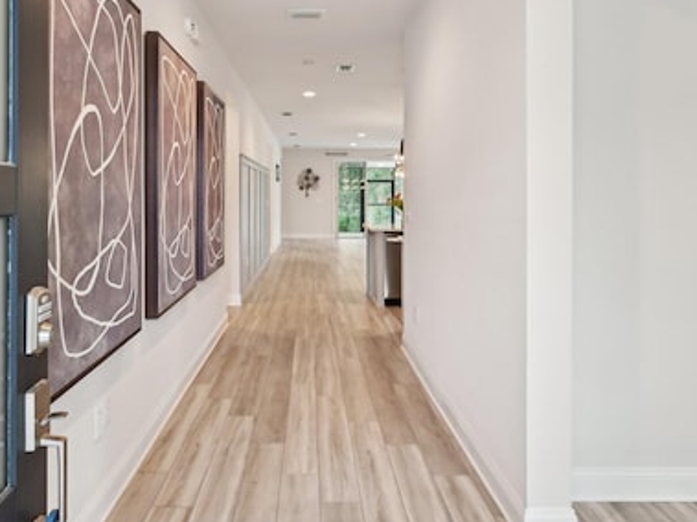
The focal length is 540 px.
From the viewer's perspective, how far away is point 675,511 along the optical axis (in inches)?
90.7

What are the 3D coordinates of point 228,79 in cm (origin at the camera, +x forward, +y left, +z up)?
(505, 116, 177)

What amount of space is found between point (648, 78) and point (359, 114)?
6.59 meters

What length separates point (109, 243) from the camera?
206 centimetres

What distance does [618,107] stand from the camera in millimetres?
2203

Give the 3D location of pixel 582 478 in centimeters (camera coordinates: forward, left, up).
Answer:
(237, -96, -89)

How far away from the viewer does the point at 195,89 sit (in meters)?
3.45

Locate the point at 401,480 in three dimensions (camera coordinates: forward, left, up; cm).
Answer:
(249, -23, -96)

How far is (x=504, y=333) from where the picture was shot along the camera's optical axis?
223cm

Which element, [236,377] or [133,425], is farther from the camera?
[236,377]

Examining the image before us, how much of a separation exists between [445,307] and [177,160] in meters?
1.76

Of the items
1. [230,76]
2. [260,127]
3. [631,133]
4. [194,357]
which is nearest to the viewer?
[631,133]

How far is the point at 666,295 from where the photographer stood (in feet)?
7.52

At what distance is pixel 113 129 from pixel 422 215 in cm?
238

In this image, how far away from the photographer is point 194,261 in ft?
11.3

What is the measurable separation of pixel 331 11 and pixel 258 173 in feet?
15.5

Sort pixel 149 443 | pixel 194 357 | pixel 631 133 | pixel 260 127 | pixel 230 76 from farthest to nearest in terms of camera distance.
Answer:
pixel 260 127 > pixel 230 76 > pixel 194 357 > pixel 149 443 > pixel 631 133

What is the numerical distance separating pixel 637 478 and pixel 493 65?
1823 millimetres

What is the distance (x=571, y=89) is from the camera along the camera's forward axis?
1876 mm

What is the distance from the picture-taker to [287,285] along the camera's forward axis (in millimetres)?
7606

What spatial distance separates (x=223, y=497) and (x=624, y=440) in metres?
1.68

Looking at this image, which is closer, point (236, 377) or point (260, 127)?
point (236, 377)

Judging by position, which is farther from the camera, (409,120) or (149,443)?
(409,120)
